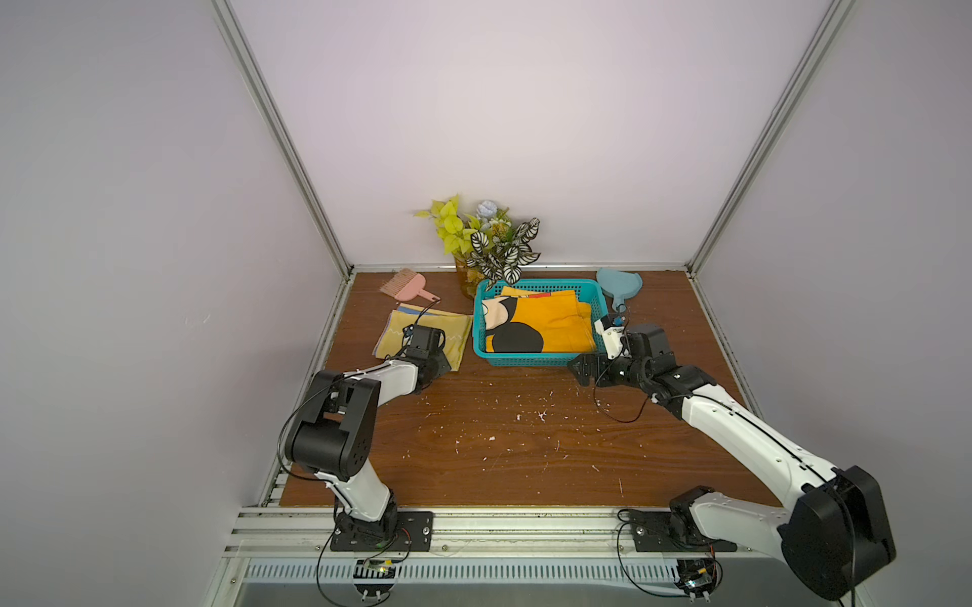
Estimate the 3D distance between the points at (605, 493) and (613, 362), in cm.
30.4
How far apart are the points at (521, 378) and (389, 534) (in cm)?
46.2
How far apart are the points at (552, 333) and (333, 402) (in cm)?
60.6
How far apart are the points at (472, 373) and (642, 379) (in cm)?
46.3
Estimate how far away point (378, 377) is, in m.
0.573
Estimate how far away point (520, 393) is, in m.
0.945
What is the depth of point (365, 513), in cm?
61.1
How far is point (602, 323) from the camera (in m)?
0.773
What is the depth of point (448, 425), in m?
0.897
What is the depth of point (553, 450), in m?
0.855
